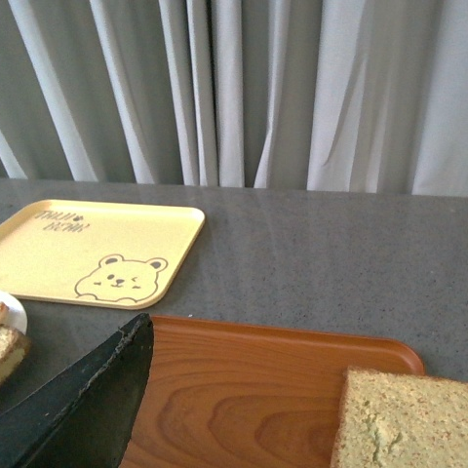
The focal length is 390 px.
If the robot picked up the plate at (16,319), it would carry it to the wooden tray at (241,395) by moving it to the right in the frame.
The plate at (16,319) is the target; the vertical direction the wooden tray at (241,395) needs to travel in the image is up.
